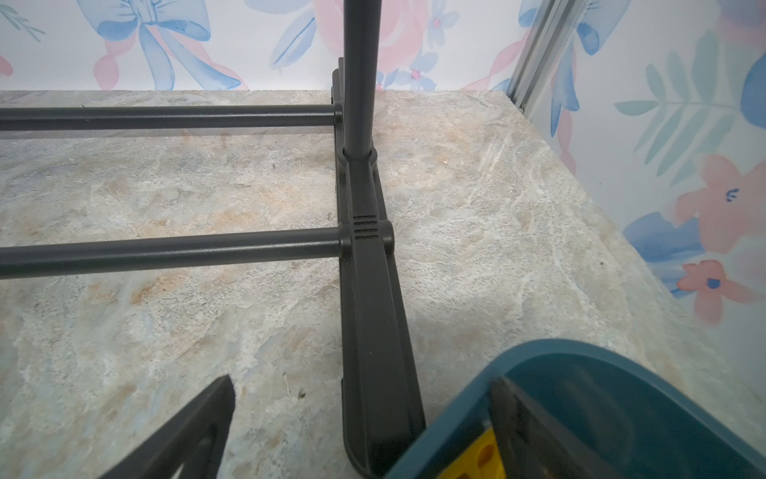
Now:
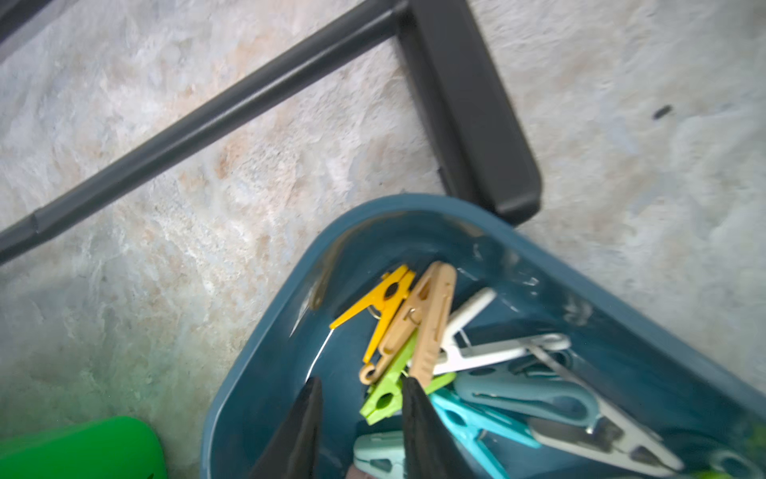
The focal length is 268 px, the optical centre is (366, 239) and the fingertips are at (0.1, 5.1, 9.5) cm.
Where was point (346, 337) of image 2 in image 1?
out of view
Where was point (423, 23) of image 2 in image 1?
[355, 263]
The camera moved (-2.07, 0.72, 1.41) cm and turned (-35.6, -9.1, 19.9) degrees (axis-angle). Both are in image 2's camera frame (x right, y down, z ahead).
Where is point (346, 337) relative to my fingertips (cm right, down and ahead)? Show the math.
Same point in image 1: out of view, so can't triangulate
Depth ≈ 16.2 cm
Right of the camera ≈ -1.2 cm
Down from the camera ≈ 5.5 cm
Offset = (right, down, depth) - fingertips = (-1.2, 5.5, 16.2) - (0.1, 5.1, 9.5) = (-1.3, 0.4, 6.7) cm
Between the fingers? no
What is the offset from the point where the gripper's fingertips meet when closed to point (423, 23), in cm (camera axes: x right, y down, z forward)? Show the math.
Same point in image 1: (355, 263)
Lens distortion: small, but non-square pixels can throw off triangulation
Depth ≈ 12.3 cm
Right of the camera ≈ 2.6 cm
Down from the camera ≈ -9.3 cm
Offset = (right, down, depth) - fingertips = (2.6, -9.3, 12.3) - (0.1, 5.1, 9.5) = (2.5, -14.4, 2.8) cm
Between the fingers? no
